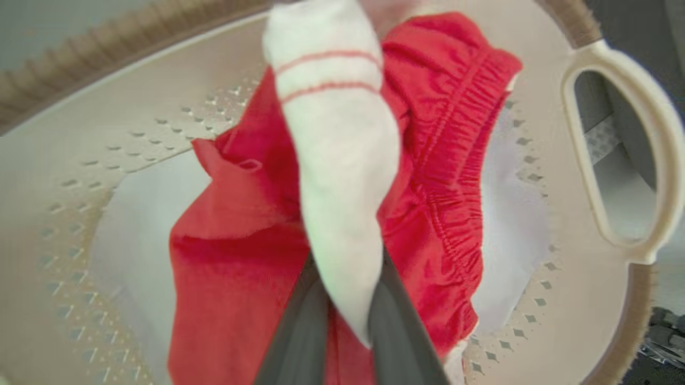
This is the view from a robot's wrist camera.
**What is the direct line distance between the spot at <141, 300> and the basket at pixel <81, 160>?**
96mm

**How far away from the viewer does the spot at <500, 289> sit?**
191mm

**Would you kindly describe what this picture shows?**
A view from above shows a white sock-like item with red stripes and a red garment with a gathered waistband in a pale laundry basket, with dark gripper fingers at the bottom.

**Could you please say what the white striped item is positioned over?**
The white striped item is over the red fabric.

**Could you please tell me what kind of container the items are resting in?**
They are resting in a pale plastic basket with small holes in its sides.

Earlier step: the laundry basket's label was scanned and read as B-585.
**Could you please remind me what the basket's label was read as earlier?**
The basket's label was read as B-585.

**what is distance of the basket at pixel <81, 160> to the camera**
119mm

